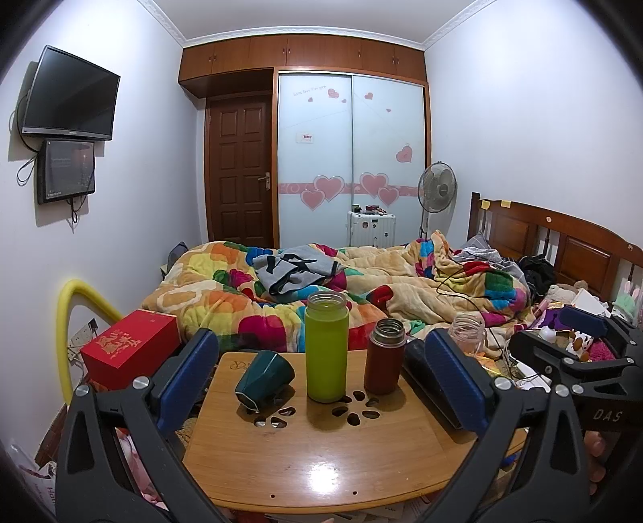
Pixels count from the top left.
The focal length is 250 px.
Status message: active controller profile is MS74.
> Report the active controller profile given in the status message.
The active controller profile is MS74.
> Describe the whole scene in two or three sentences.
A cluttered bedroom is seen from behind a small wooden table holding several drink containers, with a robot gripper at the edges of the view. Behind the table is a bed covered in colorful bedding, and the far wall has a brown door and sliding wardrobe doors decorated with pink hearts. A screen is mounted on the left wall and a fan stands near the wardrobe.
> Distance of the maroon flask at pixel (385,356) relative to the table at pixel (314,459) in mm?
185 mm.
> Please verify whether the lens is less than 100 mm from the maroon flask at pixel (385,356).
Nope.
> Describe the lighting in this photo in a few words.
Bright, fairly even indoor lighting.
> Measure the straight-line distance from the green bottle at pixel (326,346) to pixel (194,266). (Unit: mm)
909 mm.
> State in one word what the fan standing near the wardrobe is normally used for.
Cooling
